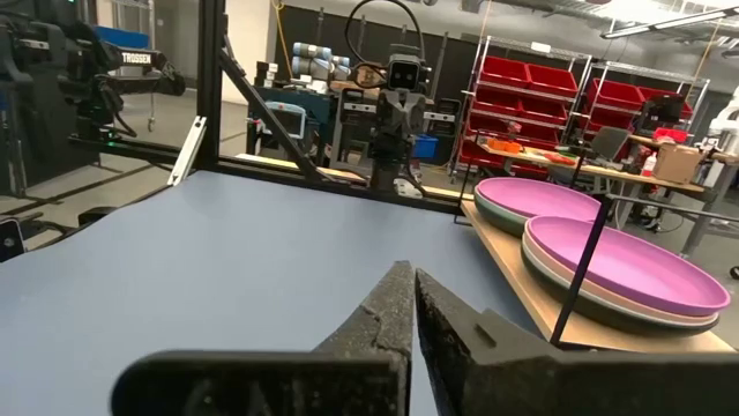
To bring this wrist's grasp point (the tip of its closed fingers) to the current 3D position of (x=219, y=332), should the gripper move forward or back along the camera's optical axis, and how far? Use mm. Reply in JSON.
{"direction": "forward", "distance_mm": 222}

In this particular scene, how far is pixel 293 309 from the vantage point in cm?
38.1

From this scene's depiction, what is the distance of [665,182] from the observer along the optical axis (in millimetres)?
2800

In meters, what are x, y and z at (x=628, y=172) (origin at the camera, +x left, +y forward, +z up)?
(-2.061, 2.964, 0.307)

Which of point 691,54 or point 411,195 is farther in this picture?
point 691,54

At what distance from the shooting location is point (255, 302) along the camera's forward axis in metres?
0.380

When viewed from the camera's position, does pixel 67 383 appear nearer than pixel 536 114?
Yes

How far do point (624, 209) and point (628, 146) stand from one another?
2.187ft

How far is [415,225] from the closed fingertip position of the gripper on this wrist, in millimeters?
546

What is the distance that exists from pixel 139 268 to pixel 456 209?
1.793 ft

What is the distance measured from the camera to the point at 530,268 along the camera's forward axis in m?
0.403

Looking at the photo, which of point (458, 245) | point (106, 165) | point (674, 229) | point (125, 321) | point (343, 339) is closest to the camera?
point (343, 339)

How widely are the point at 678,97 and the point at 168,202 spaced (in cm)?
448.4

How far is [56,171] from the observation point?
2.730m

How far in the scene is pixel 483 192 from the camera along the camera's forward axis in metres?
0.606

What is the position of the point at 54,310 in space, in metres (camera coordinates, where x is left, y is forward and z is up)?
(0.274, 0.320, -0.086)

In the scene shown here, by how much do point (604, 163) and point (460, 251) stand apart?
3.199m

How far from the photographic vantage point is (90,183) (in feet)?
9.208

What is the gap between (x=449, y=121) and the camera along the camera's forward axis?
2.046ft

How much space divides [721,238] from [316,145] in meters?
3.710

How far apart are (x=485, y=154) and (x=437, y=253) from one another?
10.561ft

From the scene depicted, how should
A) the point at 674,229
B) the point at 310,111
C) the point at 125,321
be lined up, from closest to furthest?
1. the point at 125,321
2. the point at 310,111
3. the point at 674,229

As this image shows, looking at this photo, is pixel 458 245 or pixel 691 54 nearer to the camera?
pixel 458 245

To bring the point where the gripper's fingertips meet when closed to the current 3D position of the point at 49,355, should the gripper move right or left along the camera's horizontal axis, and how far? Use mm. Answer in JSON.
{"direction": "left", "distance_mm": 253}

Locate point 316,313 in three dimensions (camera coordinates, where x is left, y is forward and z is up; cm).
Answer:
(5.5, 37.9, -10.4)

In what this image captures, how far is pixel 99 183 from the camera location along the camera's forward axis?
111.54 inches

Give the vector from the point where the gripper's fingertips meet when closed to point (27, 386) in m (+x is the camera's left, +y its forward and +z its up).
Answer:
(0.245, 0.143, -0.101)
